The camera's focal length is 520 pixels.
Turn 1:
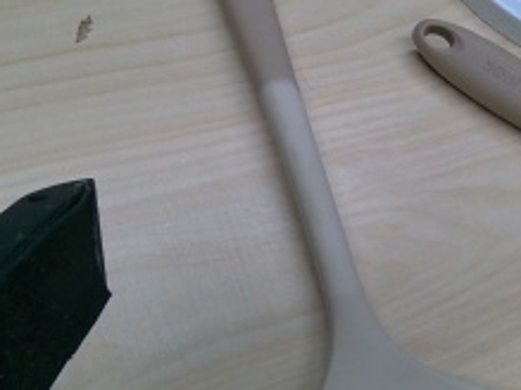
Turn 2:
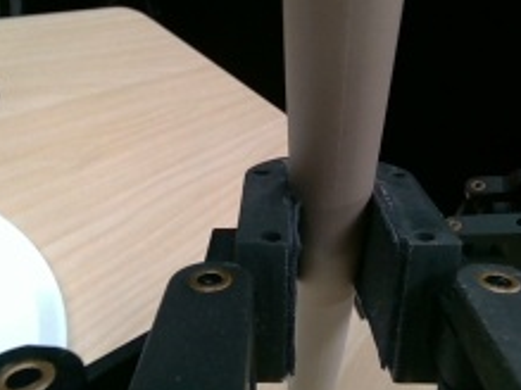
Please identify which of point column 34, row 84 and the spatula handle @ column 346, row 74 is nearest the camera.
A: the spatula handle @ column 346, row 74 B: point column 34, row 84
A
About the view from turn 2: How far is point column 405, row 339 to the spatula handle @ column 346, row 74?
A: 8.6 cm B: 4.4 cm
B
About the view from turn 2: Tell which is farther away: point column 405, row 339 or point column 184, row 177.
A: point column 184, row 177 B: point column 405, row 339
A
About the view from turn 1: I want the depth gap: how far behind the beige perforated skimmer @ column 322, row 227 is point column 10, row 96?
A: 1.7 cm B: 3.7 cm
B
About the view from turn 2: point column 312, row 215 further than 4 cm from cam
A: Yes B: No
A
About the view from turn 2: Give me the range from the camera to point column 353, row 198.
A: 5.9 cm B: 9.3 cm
B
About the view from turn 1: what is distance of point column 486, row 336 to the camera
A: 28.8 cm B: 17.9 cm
B
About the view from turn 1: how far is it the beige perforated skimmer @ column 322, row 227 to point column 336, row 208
1.0 cm.
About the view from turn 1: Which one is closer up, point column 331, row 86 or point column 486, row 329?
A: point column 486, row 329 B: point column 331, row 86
A
